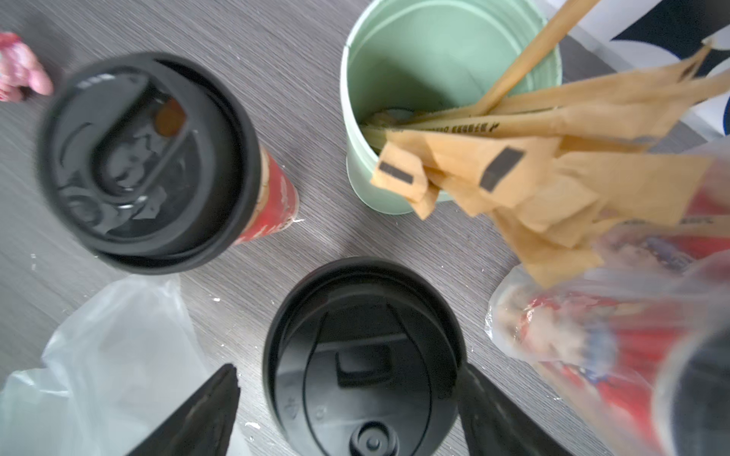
**If a finger tracing straight across the picture must touch the cup near [163, 182] before the lid near [363, 352], does it start from the right or left?**
left

**Taking image rows numbered from the top, is the row of the cup near [163, 182] minus the row of the lid near [363, 352] positive or negative?**
negative

**Which would survive longer if the image were gradually cropped from the right: the cup near [163, 182] or the lid near [363, 352]?**
the cup

